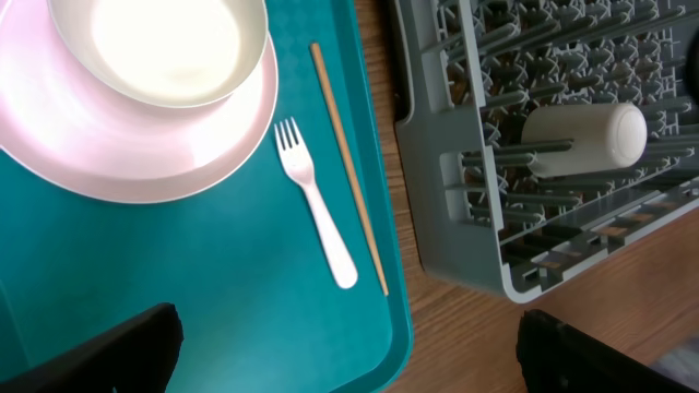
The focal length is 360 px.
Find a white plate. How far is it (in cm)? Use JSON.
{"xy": [125, 151], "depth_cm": 24.8}
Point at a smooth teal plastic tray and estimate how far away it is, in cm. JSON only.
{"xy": [214, 252], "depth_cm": 28.1}
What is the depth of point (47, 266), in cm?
23.8
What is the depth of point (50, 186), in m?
0.235
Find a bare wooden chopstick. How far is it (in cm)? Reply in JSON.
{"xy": [317, 52], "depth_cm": 30.1}
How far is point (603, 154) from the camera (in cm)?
30.8
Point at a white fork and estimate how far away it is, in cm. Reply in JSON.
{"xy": [297, 162], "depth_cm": 29.8}
